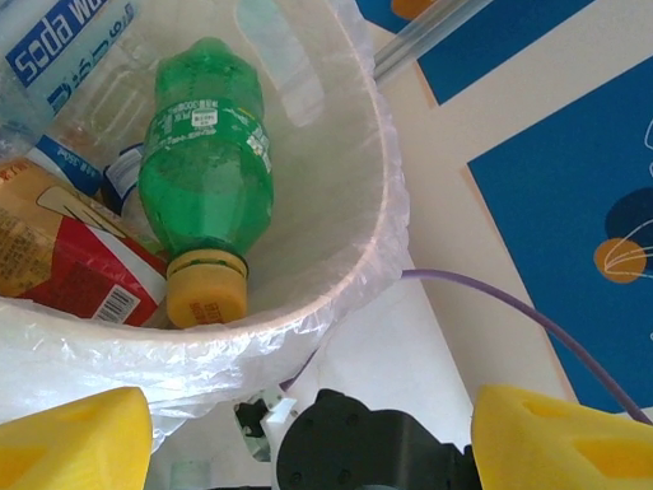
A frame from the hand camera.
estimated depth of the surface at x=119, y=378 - 4.9 inches
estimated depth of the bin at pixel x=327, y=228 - 9.4 inches
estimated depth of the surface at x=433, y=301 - 34.1 inches
